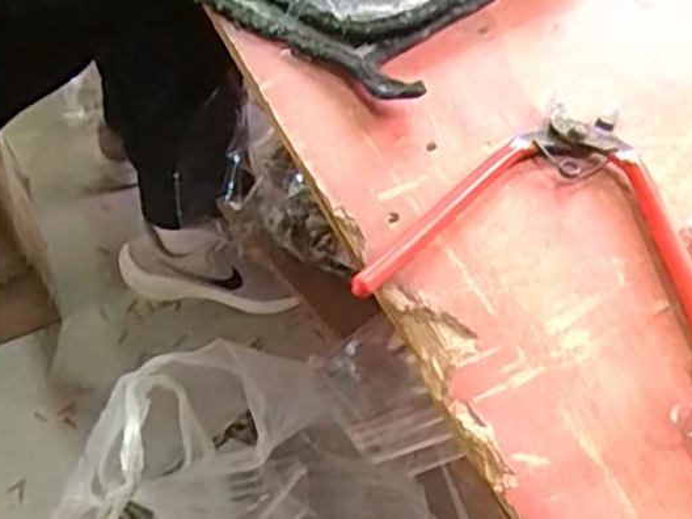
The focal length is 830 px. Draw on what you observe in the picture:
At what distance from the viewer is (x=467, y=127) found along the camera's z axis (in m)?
0.38

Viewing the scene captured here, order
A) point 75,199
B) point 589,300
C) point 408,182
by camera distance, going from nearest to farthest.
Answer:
point 589,300
point 408,182
point 75,199

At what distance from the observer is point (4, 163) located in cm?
106.0

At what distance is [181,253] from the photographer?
3.160ft

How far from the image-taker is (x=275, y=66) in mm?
418

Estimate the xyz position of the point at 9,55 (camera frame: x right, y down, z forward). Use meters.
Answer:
(-0.326, -0.197, 0.807)

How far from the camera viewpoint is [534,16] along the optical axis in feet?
1.43

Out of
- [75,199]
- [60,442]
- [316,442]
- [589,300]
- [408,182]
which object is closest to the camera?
[589,300]

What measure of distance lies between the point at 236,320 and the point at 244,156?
0.32 m

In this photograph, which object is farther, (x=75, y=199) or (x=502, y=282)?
(x=75, y=199)

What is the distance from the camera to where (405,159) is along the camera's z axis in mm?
365

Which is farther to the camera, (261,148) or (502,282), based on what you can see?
(261,148)

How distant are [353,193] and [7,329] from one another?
31.82 inches

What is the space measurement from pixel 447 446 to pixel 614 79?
26.9 centimetres

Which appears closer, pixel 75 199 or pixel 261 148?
pixel 261 148

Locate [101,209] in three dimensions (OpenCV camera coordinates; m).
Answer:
(-0.362, -0.075, 1.232)

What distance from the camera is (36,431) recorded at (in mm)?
937

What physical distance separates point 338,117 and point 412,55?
0.06m

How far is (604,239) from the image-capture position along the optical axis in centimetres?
32.1

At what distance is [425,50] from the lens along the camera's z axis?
420mm

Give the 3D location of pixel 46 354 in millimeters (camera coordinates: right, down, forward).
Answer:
(-369, 117, 1026)

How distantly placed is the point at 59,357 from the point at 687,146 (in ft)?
2.76

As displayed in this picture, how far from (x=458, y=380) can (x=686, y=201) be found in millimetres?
126
